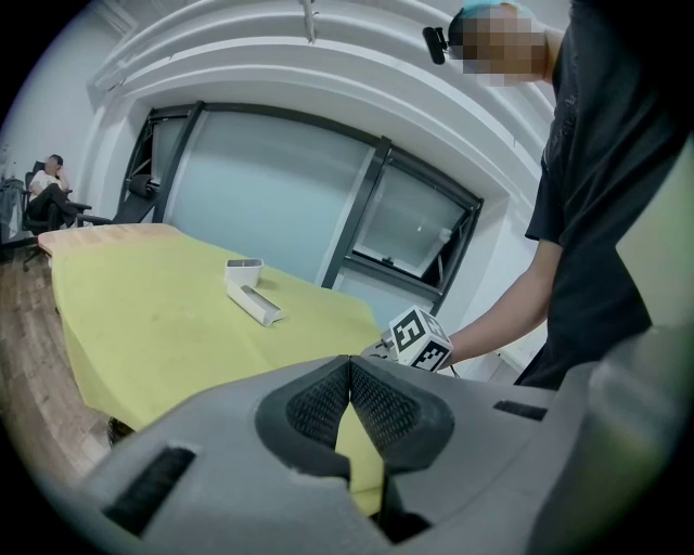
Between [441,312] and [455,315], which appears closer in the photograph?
[455,315]

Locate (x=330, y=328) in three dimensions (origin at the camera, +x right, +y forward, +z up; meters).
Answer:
(-0.053, 0.496, -0.165)

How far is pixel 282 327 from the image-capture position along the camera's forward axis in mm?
405

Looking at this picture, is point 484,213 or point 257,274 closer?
point 257,274

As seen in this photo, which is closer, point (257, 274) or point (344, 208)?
point (257, 274)

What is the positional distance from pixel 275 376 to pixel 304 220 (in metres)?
1.15

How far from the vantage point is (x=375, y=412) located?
7.4 cm

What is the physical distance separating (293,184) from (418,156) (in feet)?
2.98

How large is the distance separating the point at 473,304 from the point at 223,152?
84.84 inches

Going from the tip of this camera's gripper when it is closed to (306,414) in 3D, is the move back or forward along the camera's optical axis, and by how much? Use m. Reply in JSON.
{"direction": "back", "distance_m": 0.050}

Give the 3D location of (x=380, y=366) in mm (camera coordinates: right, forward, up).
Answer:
(21, 97, -58)

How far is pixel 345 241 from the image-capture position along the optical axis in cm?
104.9

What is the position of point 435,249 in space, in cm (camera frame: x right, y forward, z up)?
(79.6, 136.3, 24.1)

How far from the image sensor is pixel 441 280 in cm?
125.2

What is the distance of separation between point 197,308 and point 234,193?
1099mm

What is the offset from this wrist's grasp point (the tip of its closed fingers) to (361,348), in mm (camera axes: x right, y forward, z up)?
(35, 348, -159)

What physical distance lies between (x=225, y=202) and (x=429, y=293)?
1.74 m

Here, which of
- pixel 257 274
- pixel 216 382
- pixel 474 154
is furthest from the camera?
pixel 474 154

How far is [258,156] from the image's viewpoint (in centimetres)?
95.7

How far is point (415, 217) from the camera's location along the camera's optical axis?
1.24 metres

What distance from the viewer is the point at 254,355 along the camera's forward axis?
283 millimetres

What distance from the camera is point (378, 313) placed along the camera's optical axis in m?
1.29

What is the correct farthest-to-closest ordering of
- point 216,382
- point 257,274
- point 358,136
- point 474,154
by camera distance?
point 358,136 > point 474,154 > point 257,274 > point 216,382

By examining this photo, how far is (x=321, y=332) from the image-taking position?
459 millimetres

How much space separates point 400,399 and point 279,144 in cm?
144.1

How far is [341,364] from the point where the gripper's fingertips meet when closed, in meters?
0.02

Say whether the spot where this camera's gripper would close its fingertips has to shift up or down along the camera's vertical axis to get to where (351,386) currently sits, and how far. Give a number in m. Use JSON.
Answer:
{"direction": "down", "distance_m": 0.024}
